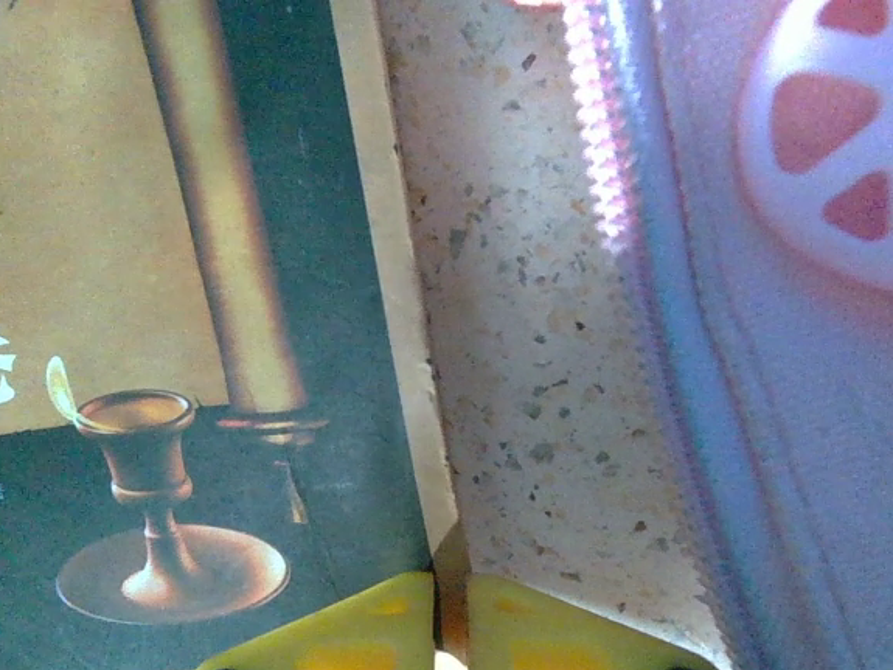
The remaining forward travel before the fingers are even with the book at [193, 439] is 1.4 cm.
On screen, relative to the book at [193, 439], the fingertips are lower.
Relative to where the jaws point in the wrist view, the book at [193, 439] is 2.1 cm up.
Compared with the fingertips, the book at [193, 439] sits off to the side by 4.1 cm to the left.
